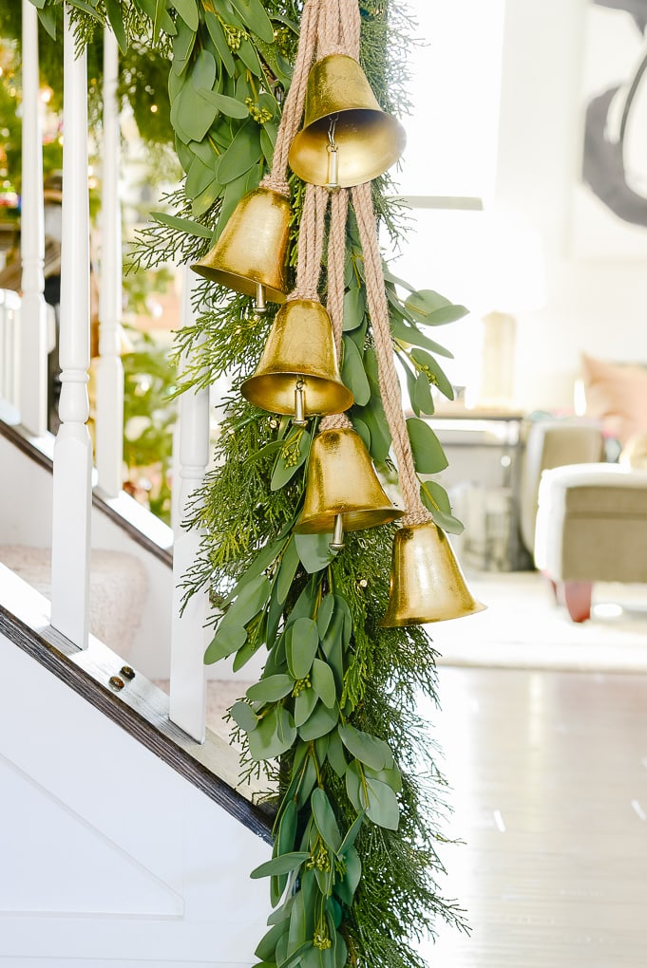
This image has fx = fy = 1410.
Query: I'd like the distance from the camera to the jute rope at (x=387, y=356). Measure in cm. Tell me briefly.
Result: 120 cm, roughly.
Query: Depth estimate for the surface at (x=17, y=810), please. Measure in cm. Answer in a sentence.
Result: It's about 138 cm away.
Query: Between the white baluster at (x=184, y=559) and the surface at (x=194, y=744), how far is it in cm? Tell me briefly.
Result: Looks like 18 cm.
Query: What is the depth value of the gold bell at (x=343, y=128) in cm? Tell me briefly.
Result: Around 117 cm.
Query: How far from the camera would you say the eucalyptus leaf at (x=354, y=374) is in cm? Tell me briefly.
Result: 123 cm.
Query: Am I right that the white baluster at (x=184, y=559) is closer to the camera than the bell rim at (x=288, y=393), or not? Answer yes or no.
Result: no
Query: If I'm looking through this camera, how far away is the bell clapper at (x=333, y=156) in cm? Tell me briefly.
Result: Close to 116 cm.
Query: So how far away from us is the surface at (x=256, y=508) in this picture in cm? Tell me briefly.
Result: About 126 cm from the camera.
